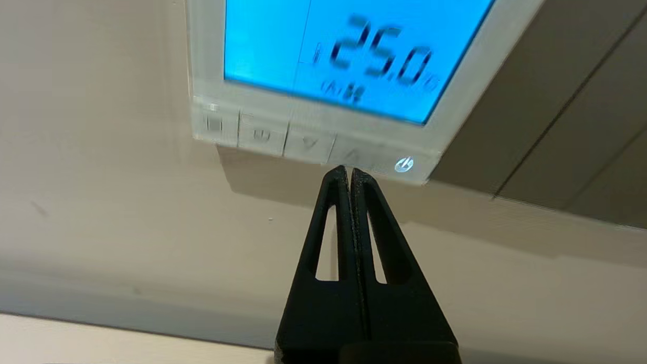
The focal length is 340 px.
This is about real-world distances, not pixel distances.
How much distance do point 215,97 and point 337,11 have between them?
4.5 centimetres

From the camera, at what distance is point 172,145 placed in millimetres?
146

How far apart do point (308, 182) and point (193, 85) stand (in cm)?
6.8

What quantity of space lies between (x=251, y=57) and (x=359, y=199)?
0.054 meters

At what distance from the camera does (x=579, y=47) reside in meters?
0.096

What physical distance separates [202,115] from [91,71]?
0.050m

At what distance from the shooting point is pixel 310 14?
0.297 ft

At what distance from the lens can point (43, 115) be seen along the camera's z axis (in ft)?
0.454

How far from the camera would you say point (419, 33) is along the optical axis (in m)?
0.093

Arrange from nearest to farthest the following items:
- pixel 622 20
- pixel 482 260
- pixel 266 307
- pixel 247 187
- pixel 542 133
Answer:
pixel 622 20 < pixel 542 133 < pixel 247 187 < pixel 482 260 < pixel 266 307

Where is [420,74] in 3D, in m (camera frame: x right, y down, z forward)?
(0.028, -0.032, 0.101)

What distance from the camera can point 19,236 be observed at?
0.663ft

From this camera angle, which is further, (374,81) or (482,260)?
(482,260)

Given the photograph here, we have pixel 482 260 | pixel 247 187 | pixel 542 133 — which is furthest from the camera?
pixel 482 260

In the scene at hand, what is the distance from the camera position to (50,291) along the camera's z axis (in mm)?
246

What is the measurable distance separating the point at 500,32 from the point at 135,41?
11.4cm

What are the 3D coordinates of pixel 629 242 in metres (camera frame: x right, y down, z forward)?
(0.159, 0.032, 0.176)

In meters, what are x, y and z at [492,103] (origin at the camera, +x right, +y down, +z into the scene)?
(0.054, -0.025, 0.109)

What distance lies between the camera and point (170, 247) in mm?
202

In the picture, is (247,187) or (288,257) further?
(288,257)

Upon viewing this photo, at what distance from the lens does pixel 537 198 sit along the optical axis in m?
0.133

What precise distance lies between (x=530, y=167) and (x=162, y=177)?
0.156 m

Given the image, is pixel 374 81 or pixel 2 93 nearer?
pixel 374 81
